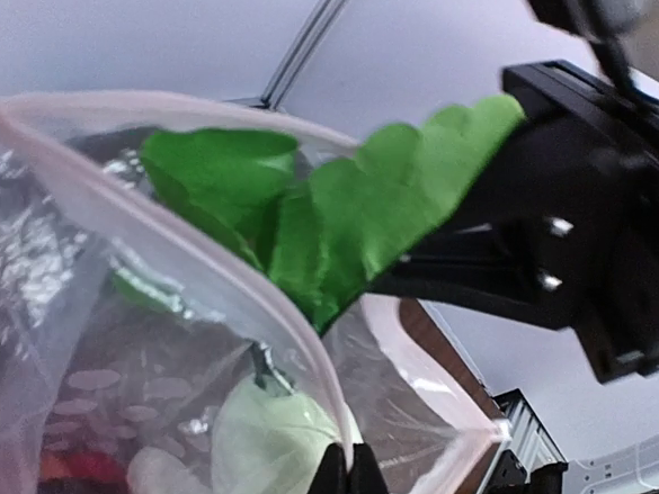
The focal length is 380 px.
How much is the distance from the point at x=44, y=397 to the point at x=500, y=469 (meters)?

0.583 meters

Need the camera-distance difference: the point at x=500, y=469 minus the point at x=635, y=138. Give it in meters.

0.392 meters

What is the depth value of the point at x=44, y=397 (meters)?

0.229 meters

Estimate how far the point at x=612, y=277 lies from the point at x=63, y=8 in the physical scene. Give it in meters.

0.487 meters

The point at x=612, y=277: less than 0.06 meters from camera? Return a boolean.

false

